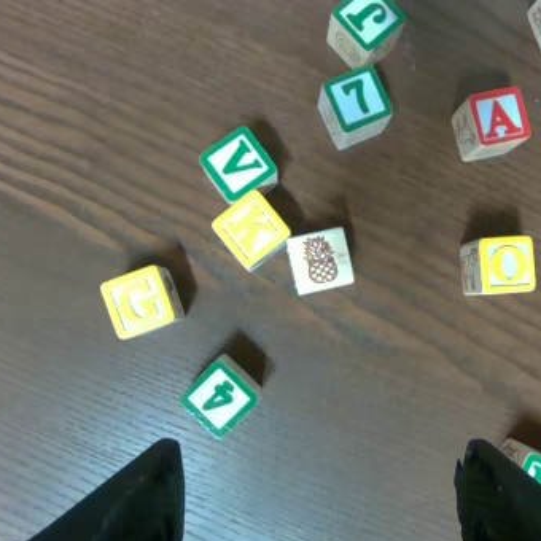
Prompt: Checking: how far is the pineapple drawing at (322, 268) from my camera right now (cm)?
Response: 26.6

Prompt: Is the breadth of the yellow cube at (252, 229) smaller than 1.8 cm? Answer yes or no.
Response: No

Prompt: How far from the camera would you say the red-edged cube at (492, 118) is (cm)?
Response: 27.6

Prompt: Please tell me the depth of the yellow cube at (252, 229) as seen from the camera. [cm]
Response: 26.5

